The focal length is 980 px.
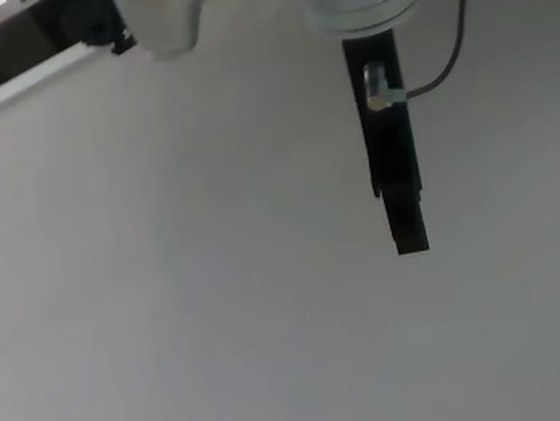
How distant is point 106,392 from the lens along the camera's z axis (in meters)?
0.825

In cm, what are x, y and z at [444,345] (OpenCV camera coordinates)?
(11.7, 9.6, 70.3)

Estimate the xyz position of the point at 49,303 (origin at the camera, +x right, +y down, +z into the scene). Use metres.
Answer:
(-0.219, 0.088, 0.938)

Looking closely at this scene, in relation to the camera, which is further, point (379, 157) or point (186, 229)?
point (186, 229)

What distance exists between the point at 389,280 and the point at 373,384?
92 mm

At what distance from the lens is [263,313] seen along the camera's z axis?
0.803 meters

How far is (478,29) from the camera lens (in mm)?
917

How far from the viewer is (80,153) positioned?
109.6 cm

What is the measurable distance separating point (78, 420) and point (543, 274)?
15.42 inches

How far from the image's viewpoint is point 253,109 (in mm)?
999

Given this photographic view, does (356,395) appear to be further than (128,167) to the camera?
No

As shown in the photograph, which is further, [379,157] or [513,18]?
[513,18]

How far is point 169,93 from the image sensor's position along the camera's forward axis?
109.3 cm

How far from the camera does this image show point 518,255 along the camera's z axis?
0.725 metres

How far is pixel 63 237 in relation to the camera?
3.289 ft

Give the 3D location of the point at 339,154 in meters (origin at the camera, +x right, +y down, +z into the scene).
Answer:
(0.053, -0.051, 0.890)

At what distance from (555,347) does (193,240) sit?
364mm

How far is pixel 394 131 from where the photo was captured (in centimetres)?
63.8

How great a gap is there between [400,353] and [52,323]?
1.181 feet

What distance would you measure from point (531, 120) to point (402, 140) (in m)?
0.212

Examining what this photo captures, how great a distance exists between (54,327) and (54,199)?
19.1 cm
